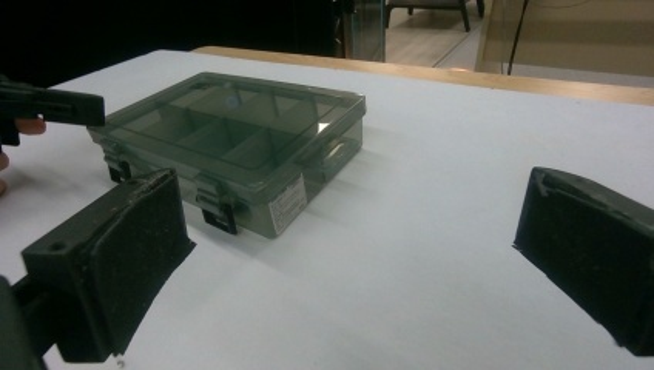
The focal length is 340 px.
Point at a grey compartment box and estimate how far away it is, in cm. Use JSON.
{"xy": [255, 137], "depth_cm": 23.9}
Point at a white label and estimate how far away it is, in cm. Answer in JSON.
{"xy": [287, 204], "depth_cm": 21.9}
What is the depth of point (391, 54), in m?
2.682
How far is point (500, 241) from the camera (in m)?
0.198
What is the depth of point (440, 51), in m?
2.603
